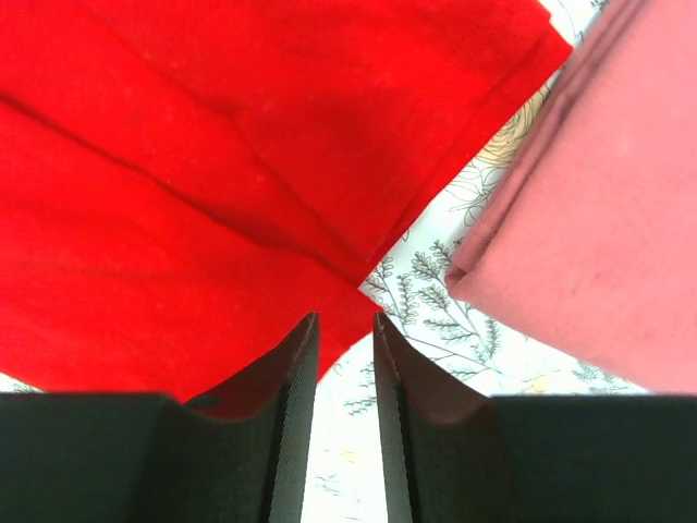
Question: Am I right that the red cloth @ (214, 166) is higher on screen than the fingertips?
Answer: yes

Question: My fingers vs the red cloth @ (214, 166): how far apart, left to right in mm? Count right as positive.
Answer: -52

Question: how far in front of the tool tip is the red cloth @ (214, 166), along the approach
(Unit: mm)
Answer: 58

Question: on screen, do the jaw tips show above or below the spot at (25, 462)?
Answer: above

